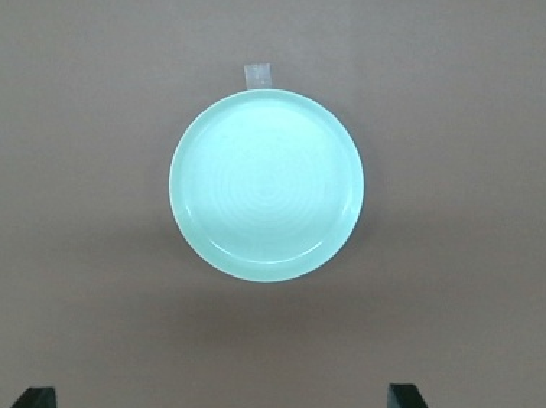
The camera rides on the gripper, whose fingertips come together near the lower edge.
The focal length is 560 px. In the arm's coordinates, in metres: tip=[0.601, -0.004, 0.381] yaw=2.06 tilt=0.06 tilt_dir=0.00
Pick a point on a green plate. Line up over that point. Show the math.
Green plate: pixel (265, 166)
Going straight down, the gripper lands at: (259, 196)
Error right in the image ≈ 0.005 m
Error up in the image ≈ 0.029 m
Image right, in the arm's axes = (cos(yaw), sin(yaw)) = (cos(2.06), sin(2.06)) = (-0.470, 0.883)
Image up, in the arm's axes = (-sin(yaw), cos(yaw)) = (-0.883, -0.470)
Move = error right × image right + error up × image up = 0.005 × (-0.470, 0.883) + 0.029 × (-0.883, -0.470) = (-0.028, -0.009) m
Goal = tip + move = (0.601, -0.004) + (-0.028, -0.009) = (0.573, -0.013) m
Length of the move = √((-0.028)² + (-0.009)²) = 0.029 m
Lined up to begin with (within 0.02 m)? 0.029 ≥ 0.02, so no
